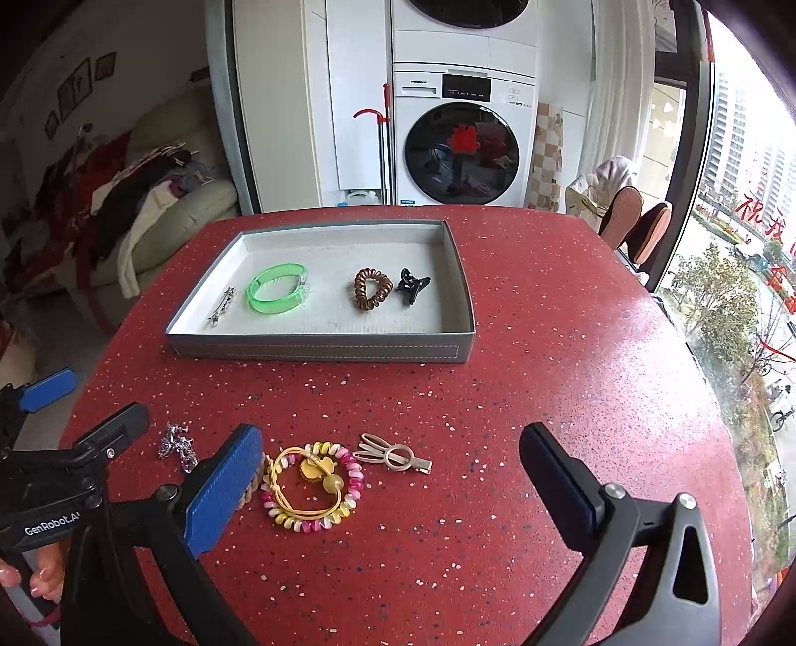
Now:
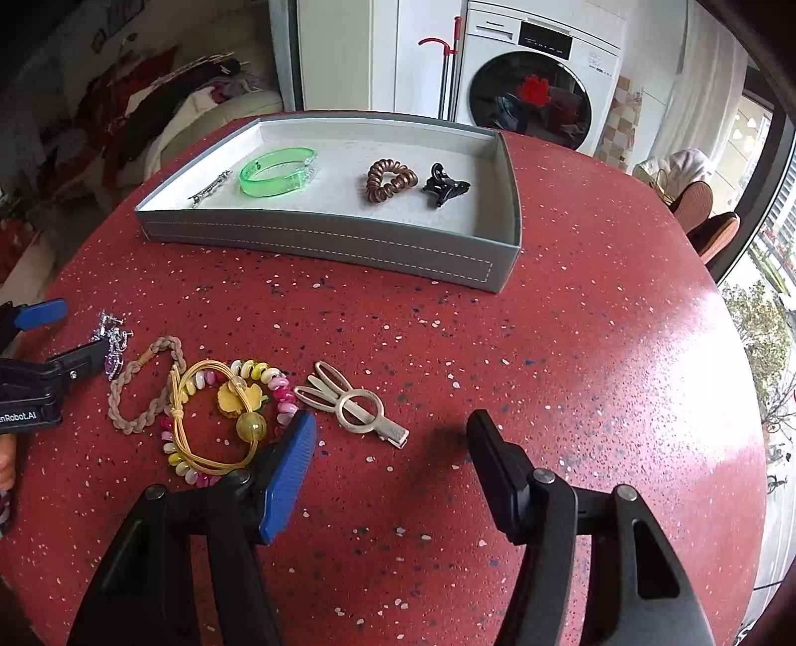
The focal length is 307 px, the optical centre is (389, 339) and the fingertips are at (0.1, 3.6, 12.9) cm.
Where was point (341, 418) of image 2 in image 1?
[389, 464]
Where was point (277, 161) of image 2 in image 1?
[273, 276]
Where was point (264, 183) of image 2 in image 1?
[273, 302]
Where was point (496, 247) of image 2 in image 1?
[460, 336]
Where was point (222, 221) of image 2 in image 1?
[254, 343]
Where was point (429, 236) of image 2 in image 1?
[414, 339]
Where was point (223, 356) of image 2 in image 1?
[292, 443]
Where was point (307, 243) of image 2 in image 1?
[327, 353]
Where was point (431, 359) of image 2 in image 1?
[432, 416]
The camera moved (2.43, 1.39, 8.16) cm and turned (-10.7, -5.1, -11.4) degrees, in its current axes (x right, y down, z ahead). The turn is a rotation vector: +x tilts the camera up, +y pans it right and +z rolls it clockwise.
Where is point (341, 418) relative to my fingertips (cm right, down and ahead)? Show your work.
In image 1: (389, 464)
Lens distortion: small
With the camera's turn undone = (389, 464) rotated by (10.7, 5.1, 11.4) degrees = (398, 402)
Disparity in x = 398 - 341 = 57 px
Pixels from centre = 398 - 389 = 9 px
Depth = (focal length * move right - pixels from centre * move ahead) / disparity = (307 * 2.43 - 9 * 8.16) / 57 = (746.01 - 73.44) / 57 = 672.57 / 57 = 11.8 cm
Right of the camera = (x - centre x) * depth / focal length = (341 - 389) * 11.8 / 307 = -1.8 cm
Down from the camera = (y - centre y) * depth / focal length = (418 - 339) * 11.8 / 307 = 3.0 cm
Offset = (right, down, depth) - fingertips = (-1.8, 3.0, 11.8) - (0.1, 3.6, 12.9) = (-1.9, -0.6, -1.1) cm
Between the fingers? maybe
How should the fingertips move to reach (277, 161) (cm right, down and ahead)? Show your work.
In image 1: (273, 276)
Lens distortion: too large to triangulate
Depth by eye ~ 25.0 cm
Right of the camera ~ -11.1 cm
Down from the camera ~ -17.5 cm
Offset = (right, down, depth) - fingertips = (-11.1, -17.5, 25.0) - (0.1, 3.6, 12.9) = (-11.2, -21.1, 12.1) cm
Between the fingers? no
